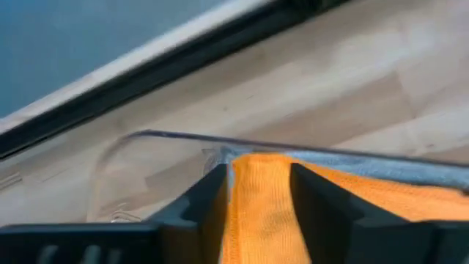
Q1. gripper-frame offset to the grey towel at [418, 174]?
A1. 11.6 cm to the right, 2.9 cm down and 4.9 cm forward in the gripper frame.

